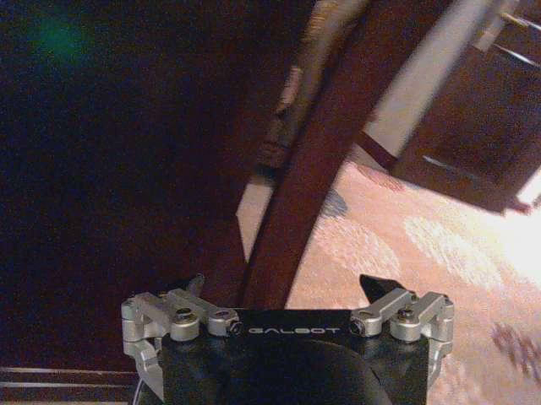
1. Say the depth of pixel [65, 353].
Roughly 44.5 cm.
